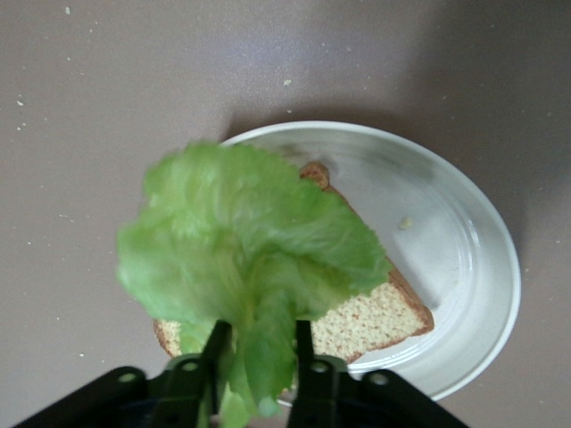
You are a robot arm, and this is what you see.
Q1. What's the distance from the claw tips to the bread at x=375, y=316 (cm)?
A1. 6.5

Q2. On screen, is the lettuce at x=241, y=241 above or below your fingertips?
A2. above

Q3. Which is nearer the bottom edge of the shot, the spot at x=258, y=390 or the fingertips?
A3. the spot at x=258, y=390

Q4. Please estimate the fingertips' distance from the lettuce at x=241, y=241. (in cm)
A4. 5.8

